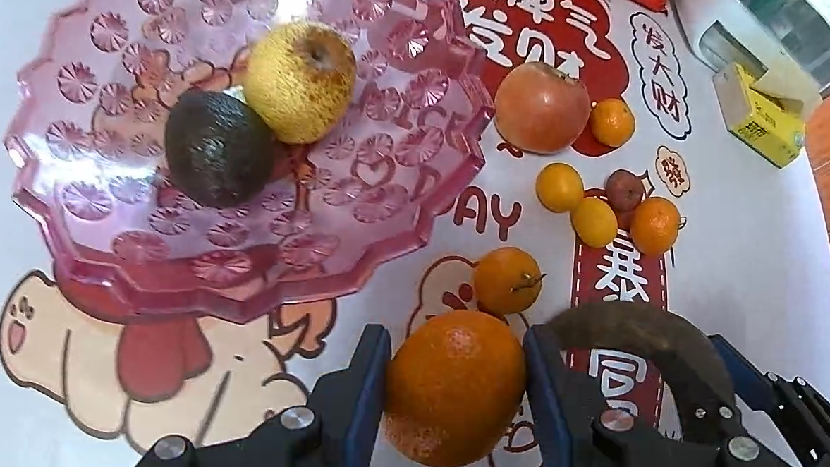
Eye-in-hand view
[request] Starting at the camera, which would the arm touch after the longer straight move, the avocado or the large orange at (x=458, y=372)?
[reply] The avocado.
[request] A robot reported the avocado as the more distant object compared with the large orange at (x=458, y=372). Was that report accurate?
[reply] Yes.
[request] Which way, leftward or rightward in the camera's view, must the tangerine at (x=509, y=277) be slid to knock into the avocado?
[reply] Leftward.
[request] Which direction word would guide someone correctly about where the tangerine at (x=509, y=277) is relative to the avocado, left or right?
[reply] Right.
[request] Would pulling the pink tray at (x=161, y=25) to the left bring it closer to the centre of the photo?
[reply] No.
